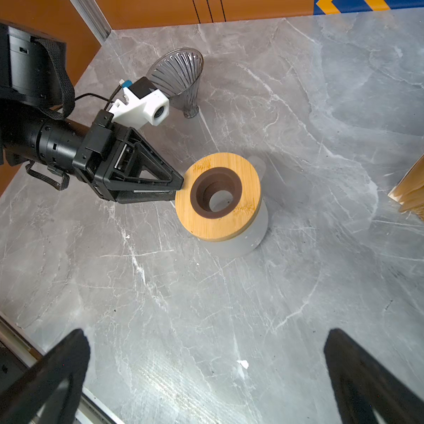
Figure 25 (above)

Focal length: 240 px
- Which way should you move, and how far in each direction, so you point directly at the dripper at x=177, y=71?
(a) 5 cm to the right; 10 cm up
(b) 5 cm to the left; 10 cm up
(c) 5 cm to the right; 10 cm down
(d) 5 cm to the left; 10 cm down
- (b) 5 cm to the left; 10 cm up
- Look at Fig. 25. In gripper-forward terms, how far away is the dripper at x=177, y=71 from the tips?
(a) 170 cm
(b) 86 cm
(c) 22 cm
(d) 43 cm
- (d) 43 cm
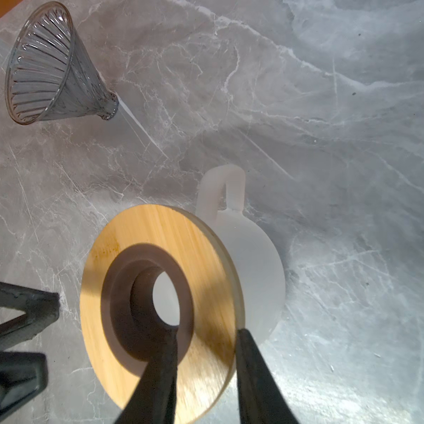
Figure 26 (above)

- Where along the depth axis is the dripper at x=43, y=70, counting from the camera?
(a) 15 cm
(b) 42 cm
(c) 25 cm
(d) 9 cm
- (c) 25 cm
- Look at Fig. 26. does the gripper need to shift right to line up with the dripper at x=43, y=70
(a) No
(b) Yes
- (a) No
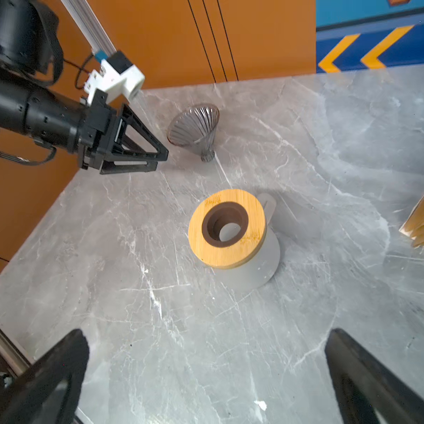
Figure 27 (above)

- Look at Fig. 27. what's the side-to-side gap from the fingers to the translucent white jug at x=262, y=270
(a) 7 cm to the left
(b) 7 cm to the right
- (b) 7 cm to the right
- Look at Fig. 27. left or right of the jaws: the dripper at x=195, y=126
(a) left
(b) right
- (a) left
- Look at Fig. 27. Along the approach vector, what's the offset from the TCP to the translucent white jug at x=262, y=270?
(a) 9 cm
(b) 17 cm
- (b) 17 cm
